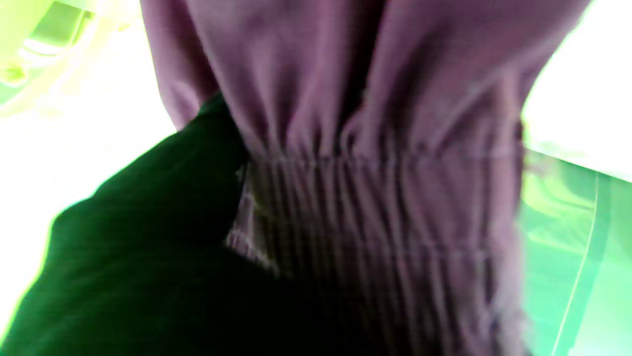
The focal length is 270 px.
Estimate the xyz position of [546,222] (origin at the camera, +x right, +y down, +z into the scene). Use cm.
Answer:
(35.1, 7.5, 41.2)

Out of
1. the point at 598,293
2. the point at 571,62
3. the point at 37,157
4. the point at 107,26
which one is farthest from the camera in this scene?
the point at 107,26

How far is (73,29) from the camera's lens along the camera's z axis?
0.51 metres

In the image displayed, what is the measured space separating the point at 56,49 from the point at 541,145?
0.84 metres

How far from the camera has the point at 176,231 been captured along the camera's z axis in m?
0.06

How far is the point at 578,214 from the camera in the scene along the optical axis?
1.328 feet

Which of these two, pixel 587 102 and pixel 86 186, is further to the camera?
pixel 86 186

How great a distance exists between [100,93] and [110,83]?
0.094ft

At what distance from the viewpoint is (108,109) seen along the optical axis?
52.6 cm

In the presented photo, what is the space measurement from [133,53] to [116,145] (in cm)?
19.4

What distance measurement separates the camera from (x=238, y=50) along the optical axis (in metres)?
0.08

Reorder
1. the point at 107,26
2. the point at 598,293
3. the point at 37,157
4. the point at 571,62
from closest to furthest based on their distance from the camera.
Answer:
1. the point at 571,62
2. the point at 598,293
3. the point at 37,157
4. the point at 107,26

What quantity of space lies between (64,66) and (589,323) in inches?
40.11

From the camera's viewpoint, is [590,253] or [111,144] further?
[111,144]

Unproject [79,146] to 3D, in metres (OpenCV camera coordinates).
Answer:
(-0.446, -0.052, 0.496)

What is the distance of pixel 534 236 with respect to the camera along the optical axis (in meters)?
0.41

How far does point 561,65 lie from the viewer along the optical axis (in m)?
0.23

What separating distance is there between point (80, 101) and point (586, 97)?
2.575ft

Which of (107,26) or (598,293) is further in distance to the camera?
(107,26)

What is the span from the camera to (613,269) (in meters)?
0.39

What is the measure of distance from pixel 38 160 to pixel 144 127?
17.7 cm

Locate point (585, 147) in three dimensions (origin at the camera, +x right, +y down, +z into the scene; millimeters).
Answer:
(341, -34, 339)

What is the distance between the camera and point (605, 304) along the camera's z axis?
1.289ft
